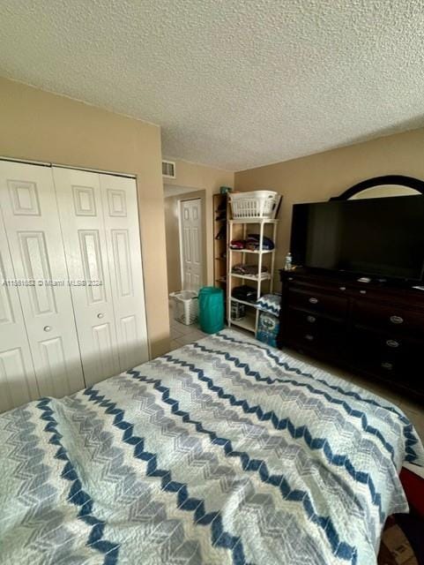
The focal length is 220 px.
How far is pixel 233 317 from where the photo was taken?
343 centimetres

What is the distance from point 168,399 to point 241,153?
8.60ft

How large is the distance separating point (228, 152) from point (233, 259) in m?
1.41

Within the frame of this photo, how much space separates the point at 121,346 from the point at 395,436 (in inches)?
74.7

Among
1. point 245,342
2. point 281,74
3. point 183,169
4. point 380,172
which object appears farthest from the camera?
point 183,169

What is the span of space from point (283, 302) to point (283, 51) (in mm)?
2095

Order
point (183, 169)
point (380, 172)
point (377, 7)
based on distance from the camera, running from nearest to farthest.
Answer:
point (377, 7), point (380, 172), point (183, 169)

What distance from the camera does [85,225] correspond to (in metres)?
1.64

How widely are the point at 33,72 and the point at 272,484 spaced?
7.61ft

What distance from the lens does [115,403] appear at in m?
1.17

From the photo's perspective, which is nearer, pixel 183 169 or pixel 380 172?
pixel 380 172

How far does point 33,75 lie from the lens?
4.15 ft

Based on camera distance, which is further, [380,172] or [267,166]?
[267,166]

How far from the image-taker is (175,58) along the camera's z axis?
1.14 meters

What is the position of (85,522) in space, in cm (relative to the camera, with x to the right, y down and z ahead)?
(-40, 76, 70)

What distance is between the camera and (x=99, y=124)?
160cm

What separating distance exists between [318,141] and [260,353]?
85.1 inches

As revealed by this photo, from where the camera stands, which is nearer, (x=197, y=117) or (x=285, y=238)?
(x=197, y=117)

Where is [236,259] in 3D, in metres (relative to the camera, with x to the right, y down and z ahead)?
(0.38, -0.36, 3.43)

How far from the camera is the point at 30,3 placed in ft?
2.81

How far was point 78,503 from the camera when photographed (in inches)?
29.4

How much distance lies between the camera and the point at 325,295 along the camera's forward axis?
223 centimetres

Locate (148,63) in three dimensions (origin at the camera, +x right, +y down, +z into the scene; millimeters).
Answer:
(-337, -1161, 1169)
